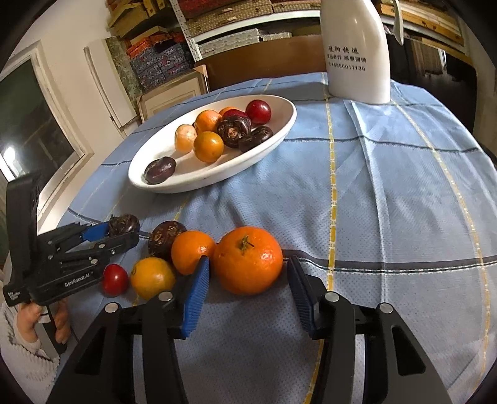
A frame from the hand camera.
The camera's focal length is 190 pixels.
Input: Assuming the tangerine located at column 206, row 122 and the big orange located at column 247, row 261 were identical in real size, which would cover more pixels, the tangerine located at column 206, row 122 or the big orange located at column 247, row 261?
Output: the big orange
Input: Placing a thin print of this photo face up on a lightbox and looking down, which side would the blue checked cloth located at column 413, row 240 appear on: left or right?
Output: right
